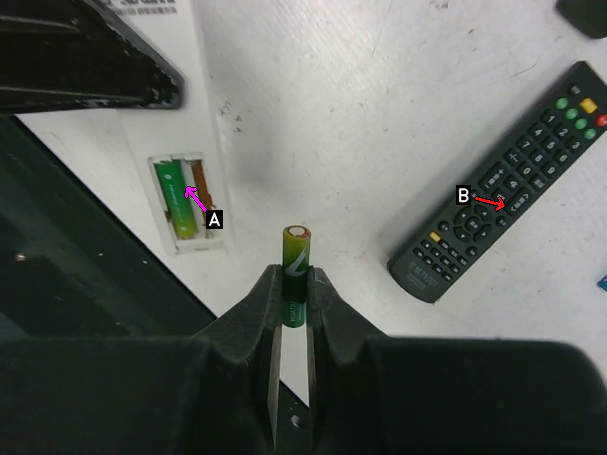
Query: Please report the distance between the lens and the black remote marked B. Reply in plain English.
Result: The black remote marked B is at a depth of 25.4 cm.
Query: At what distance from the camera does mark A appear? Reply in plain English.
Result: The range from the camera to mark A is 16.7 cm.
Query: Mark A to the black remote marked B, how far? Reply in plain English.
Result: From mark A to the black remote marked B it is 20.8 cm.
